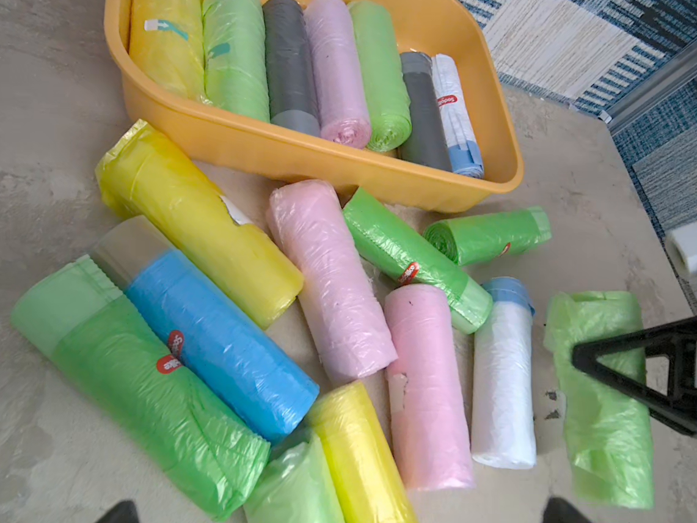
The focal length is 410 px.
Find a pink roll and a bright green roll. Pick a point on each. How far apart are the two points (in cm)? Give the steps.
Pink roll: at (430, 429), depth ≈ 26.7 cm
Bright green roll: at (389, 244), depth ≈ 31.9 cm
Offset across the image ≈ 12.0 cm
Depth offset = 31.9 − 26.7 = 5.2 cm
Total distance = √(offset across the image² + depth offset²) = √(12.0² + 5.2²) = 13.1 cm
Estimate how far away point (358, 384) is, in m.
0.259
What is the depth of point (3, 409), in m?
0.208
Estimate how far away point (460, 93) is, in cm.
43.2
